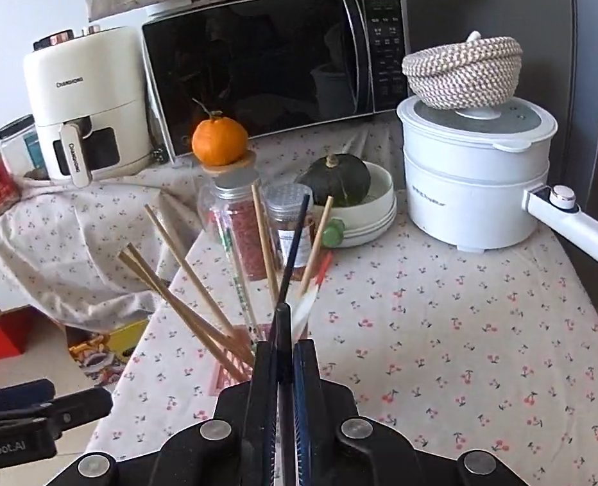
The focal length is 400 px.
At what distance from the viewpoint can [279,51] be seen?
599mm

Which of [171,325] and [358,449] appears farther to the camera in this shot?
[171,325]

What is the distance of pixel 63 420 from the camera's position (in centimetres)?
16.5

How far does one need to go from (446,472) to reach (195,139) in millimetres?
557

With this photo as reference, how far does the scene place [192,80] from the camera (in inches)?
23.14

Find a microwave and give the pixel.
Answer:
[278, 70]

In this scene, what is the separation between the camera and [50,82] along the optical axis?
561 mm

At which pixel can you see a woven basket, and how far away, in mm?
(464,70), 431 mm

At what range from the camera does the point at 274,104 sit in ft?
2.136

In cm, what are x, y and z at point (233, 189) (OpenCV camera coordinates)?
(-7.8, -6.3, 46.4)

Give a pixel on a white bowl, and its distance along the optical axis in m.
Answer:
(372,213), 0.538 m

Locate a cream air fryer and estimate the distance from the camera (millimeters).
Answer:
[86,108], 604 millimeters

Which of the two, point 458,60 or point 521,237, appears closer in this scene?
point 458,60

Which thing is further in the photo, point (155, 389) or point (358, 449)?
point (155, 389)

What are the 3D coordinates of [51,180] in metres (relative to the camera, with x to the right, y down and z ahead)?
(-0.492, -0.127, 0.671)

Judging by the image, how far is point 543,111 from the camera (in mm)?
481

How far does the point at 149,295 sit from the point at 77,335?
20.2cm

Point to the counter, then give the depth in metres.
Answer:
(464, 378), 0.371 metres

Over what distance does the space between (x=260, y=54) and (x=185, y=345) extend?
0.461 metres

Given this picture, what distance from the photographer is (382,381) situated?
1.272 feet

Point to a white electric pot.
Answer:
(474, 179)

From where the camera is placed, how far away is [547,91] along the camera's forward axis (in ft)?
1.777

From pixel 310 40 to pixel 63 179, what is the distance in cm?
52.4
